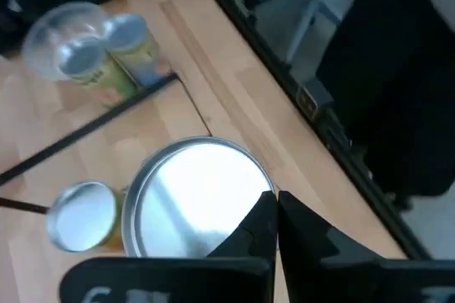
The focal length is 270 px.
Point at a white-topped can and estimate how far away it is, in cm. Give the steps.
Position in the image: (84, 213)
Edge pixels: (85, 181), (85, 250)
Apparent size = 250 - 181 = 69 px
True size ≈ 6.4 cm
Depth = focal length × true size / apparent size = 270 × 6.4 / 69 = 25.0 cm
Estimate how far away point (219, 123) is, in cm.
42.9
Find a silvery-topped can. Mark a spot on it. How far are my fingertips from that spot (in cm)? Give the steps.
Where the fingertips would meet: at (274, 201), depth ≈ 11.0 cm
Silvery-topped can: at (131, 45), depth ≈ 37.7 cm
Ahead = object depth - fingertip depth = 37.7 - 11.0 = 26.7 cm
Right of the fingertips ≈ -17.4 cm
Down from the fingertips ≈ -17.0 cm
Total distance = √(ahead² + right² + down²) = √(26.7² + (-17.4)² + (-17.0)²) = 36.1 cm
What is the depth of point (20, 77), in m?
0.501
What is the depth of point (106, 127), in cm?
44.7
